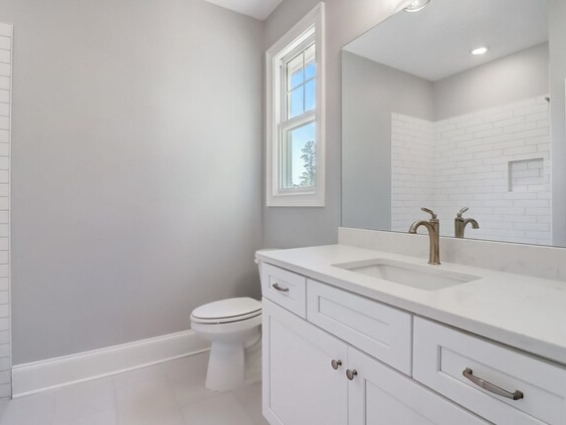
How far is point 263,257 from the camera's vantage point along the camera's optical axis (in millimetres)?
1319

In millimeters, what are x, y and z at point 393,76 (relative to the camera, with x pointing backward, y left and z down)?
(-1454, -554, -683)

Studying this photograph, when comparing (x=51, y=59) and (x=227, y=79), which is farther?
(x=227, y=79)

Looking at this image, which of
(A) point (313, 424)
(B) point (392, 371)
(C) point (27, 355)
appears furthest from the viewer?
(C) point (27, 355)

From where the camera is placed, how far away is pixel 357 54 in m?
1.60

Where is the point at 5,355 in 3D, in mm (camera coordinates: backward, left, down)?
(-1643, 1568, 810)

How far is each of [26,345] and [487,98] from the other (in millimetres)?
2642

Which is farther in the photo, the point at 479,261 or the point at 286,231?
the point at 286,231

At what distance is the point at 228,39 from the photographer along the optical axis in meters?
2.30

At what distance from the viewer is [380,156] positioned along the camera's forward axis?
5.03ft

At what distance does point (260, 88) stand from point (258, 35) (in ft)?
1.43

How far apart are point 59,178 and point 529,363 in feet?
7.32

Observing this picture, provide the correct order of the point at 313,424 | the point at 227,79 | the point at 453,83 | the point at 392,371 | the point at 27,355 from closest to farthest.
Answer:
the point at 392,371
the point at 313,424
the point at 453,83
the point at 27,355
the point at 227,79

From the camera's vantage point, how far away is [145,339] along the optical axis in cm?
202

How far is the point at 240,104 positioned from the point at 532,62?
186cm

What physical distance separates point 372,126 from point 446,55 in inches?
17.4

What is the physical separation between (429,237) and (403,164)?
41 cm

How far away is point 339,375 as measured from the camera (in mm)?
902

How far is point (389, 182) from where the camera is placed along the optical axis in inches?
58.7

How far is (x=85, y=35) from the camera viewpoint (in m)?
1.82

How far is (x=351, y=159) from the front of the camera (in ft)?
5.43

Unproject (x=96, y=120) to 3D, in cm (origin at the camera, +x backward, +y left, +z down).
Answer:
(-186, 119, -58)

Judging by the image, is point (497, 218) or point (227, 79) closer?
point (497, 218)
